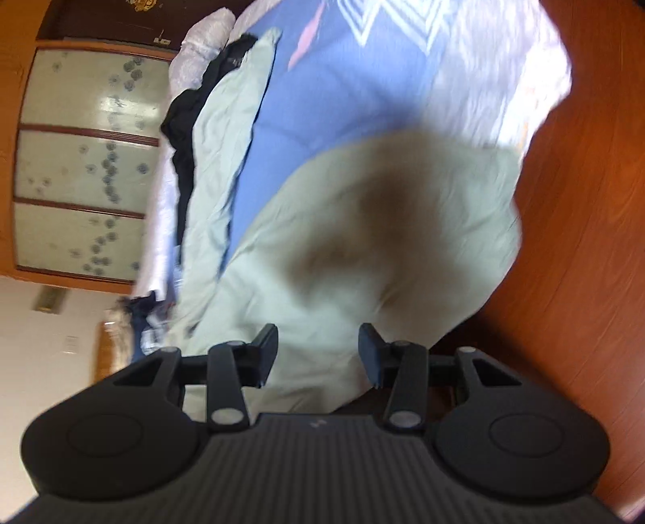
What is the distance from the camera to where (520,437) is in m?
0.042

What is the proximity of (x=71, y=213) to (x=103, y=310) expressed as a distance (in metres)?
0.869

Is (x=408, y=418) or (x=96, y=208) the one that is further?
(x=96, y=208)

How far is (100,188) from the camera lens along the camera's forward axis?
1.936 meters

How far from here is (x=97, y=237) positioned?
2.068 meters

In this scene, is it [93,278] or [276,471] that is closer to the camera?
[276,471]

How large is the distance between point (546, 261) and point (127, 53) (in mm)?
2646

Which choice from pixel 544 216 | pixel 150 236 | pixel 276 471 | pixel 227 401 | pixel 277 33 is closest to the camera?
pixel 276 471

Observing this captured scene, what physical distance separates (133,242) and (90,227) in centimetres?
43.5

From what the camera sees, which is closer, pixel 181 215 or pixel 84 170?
pixel 181 215

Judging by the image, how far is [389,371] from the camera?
0.091 meters

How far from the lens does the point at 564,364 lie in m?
0.401

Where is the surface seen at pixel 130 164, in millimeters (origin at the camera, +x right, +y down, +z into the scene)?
(-1497, -764, 1978)

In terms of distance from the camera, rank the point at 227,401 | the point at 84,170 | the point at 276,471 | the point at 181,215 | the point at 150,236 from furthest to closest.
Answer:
the point at 84,170, the point at 150,236, the point at 181,215, the point at 227,401, the point at 276,471

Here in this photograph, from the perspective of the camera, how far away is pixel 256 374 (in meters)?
0.095

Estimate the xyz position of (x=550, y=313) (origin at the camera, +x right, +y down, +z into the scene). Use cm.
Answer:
(45.1, 10.4, 44.5)

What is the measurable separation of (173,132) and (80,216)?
2.185 metres

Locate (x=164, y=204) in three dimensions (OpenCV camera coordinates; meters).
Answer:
(-0.570, -0.208, 1.008)

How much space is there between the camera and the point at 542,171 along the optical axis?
0.472 m

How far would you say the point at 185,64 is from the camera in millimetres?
806

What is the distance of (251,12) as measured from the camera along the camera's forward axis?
59.1 cm

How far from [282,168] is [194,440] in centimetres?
27.7

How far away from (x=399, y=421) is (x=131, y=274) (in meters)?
2.869
